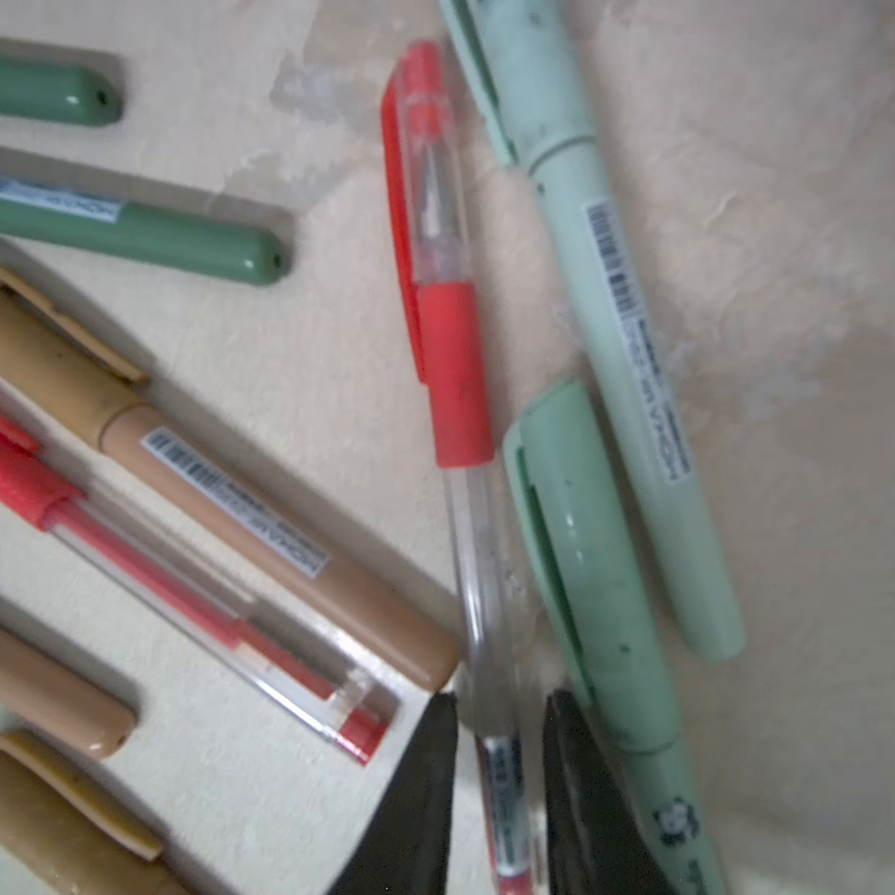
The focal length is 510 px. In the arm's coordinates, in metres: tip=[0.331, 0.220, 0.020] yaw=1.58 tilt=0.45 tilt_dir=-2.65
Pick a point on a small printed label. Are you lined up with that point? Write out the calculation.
Small printed label: pixel (506, 782)
Spot straight below the gripper: (495, 727)
Offset right in the picture ≈ 0.002 m
Offset up in the picture ≈ -0.009 m
Picture right, in the arm's axes = (cos(yaw), sin(yaw)) = (cos(1.58), sin(1.58)) = (-0.009, 1.000)
Picture up, in the arm's axes = (-sin(yaw), cos(yaw)) = (-1.000, -0.009)
Move = offset right × picture right + offset up × picture up = 0.002 × (-0.009, 1.000) + (-0.009) × (-1.000, -0.009) = (0.009, 0.002) m
Goal = tip + move = (0.331, 0.220) + (0.009, 0.002) = (0.340, 0.222) m
Length of the move = √(0.009² + 0.002²) = 0.009 m
Lined up (within 0.02 m)? 0.009 < 0.02, so yes
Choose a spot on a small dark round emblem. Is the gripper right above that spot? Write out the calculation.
Small dark round emblem: pixel (675, 825)
Spot straight below the gripper: (495, 727)
Offset right in the picture ≈ 0.032 m
Offset up in the picture ≈ -0.009 m
Picture right, in the arm's axes = (cos(yaw), sin(yaw)) = (cos(1.58), sin(1.58)) = (-0.009, 1.000)
Picture up, in the arm's axes = (-sin(yaw), cos(yaw)) = (-1.000, -0.009)
Move = offset right × picture right + offset up × picture up = 0.032 × (-0.009, 1.000) + (-0.009) × (-1.000, -0.009) = (0.009, 0.032) m
Goal = tip + move = (0.331, 0.220) + (0.009, 0.032) = (0.340, 0.252) m
Length of the move = √(0.009² + 0.032²) = 0.033 m
Lined up (within 0.02 m)? 0.033 ≥ 0.02, so no
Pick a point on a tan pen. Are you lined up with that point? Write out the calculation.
Tan pen: pixel (235, 497)
Spot straight below the gripper: (495, 727)
Offset right in the picture ≈ -0.053 m
Offset up in the picture ≈ 0.039 m
Picture right, in the arm's axes = (cos(yaw), sin(yaw)) = (cos(1.58), sin(1.58)) = (-0.009, 1.000)
Picture up, in the arm's axes = (-sin(yaw), cos(yaw)) = (-1.000, -0.009)
Move = offset right × picture right + offset up × picture up = -0.053 × (-0.009, 1.000) + 0.039 × (-1.000, -0.009) = (-0.039, -0.053) m
Goal = tip + move = (0.331, 0.220) + (-0.039, -0.053) = (0.292, 0.167) m
Length of the move = √((-0.039)² + (-0.053)²) = 0.066 m
Lined up (within 0.02 m)? 0.066 ≥ 0.02, so no
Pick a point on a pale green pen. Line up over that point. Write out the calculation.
Pale green pen: pixel (567, 177)
Spot straight below the gripper: (495, 727)
Offset right in the picture ≈ 0.013 m
Offset up in the picture ≈ 0.089 m
Picture right, in the arm's axes = (cos(yaw), sin(yaw)) = (cos(1.58), sin(1.58)) = (-0.009, 1.000)
Picture up, in the arm's axes = (-sin(yaw), cos(yaw)) = (-1.000, -0.009)
Move = offset right × picture right + offset up × picture up = 0.013 × (-0.009, 1.000) + 0.089 × (-1.000, -0.009) = (-0.089, 0.012) m
Goal = tip + move = (0.331, 0.220) + (-0.089, 0.012) = (0.242, 0.232) m
Length of the move = √((-0.089)² + 0.012²) = 0.090 m
Lined up to begin with (within 0.02 m)? 0.090 ≥ 0.02, so no
